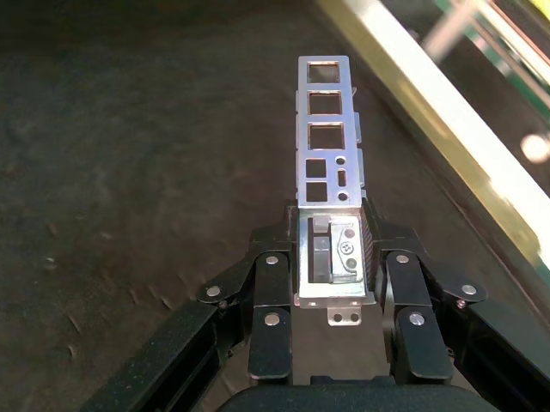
### Looking at this photo, is pixel (161, 373) or pixel (99, 271) farther from where the picture was taken?
pixel (99, 271)

### Give me the depth of pixel (198, 203). (in cm) No need to be exact. Number only.
27

### From the camera's point of view, which is nearer: pixel (199, 177) or pixel (41, 275)?
pixel (41, 275)

